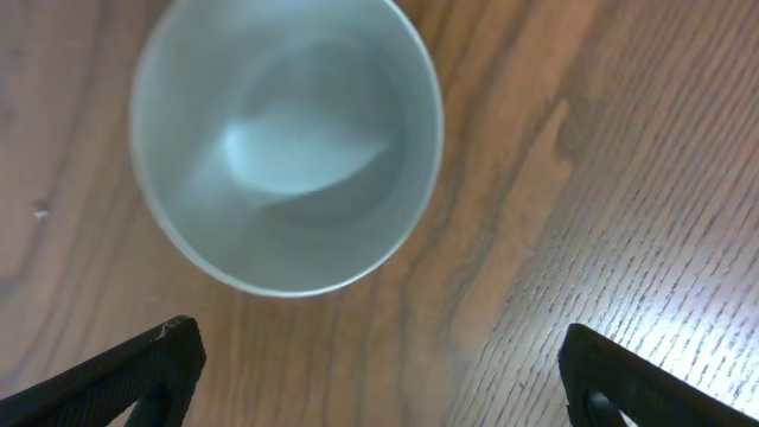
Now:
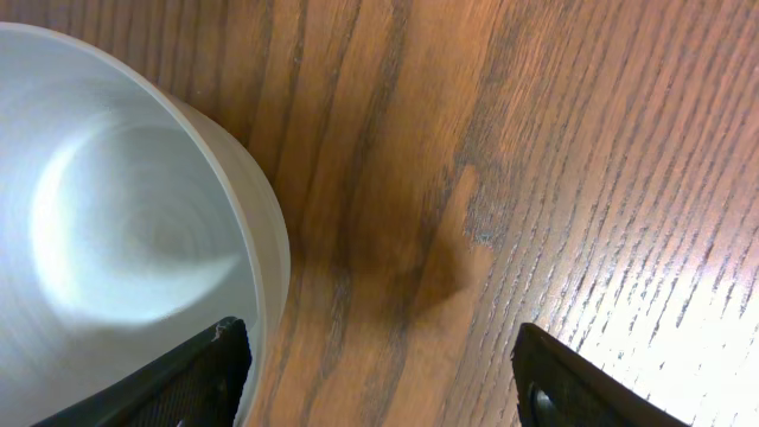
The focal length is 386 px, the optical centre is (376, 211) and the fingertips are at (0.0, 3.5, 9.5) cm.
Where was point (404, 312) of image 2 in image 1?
[498, 205]
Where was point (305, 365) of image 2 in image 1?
[413, 241]
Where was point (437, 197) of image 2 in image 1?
[537, 121]
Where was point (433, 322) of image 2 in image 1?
[519, 214]
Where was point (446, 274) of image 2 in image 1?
[535, 178]
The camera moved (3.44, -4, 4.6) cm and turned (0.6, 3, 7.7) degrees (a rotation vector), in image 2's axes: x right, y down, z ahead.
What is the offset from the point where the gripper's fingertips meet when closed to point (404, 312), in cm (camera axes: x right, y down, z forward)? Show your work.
Match in image 1: (498, 205)
Lens distortion: small
Without the rotation = (498, 205) rotated by (-0.6, -3, -7.7) degrees = (475, 194)
Shift in y = 194 − 312 = -118 px
Pixels from centre = 194 − 211 = -17 px
Depth = (focal length × move down − pixels from centre × move ahead) ÷ shift = (386 × (-4) − (-17) × 4.6) ÷ (-118) = (-1544 − (-78.2)) ÷ (-118) = -1465.8 ÷ (-118) = 12.4 cm
Right of the camera = (x − centre x) × depth ÷ focal length = (404 − 376) × 12.4 ÷ 386 = 0.9 cm
Down from the camera = (y − centre y) × depth ÷ focal length = (312 − 211) × 12.4 ÷ 386 = 3.2 cm
From the fingertips = (right, down, depth) − fingertips = (0.9, 3.2, 12.4) − (0.0, 3.5, 9.5) = (0.9, -0.3, 2.9) cm
Would closing now pinch that exact spot? no
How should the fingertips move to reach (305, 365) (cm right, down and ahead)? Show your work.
Match in image 1: (413, 241)
Lens distortion: small
Without the rotation = (413, 241) rotated by (-0.6, -3, -7.7) degrees = (397, 241)
Shift in y = 241 − 365 = -124 px
Pixels from centre = 241 − 211 = 30 px
Depth = (focal length × move down − pixels from centre × move ahead) ÷ shift = (386 × (-4) − 30 × 4.6) ÷ (-124) = (-1544 − 138) ÷ (-124) = -1682 ÷ (-124) = 13.6 cm
Right of the camera = (x − centre x) × depth ÷ focal length = (305 − 376) × 13.6 ÷ 386 = -2.5 cm
Down from the camera = (y − centre y) × depth ÷ focal length = (365 − 211) × 13.6 ÷ 386 = 5.4 cm
From the fingertips = (right, down, depth) − fingertips = (-2.5, 5.4, 13.6) − (0.0, 3.5, 9.5) = (-2.5, 1.9, 4.1) cm
Would closing now pinch that exact spot? no
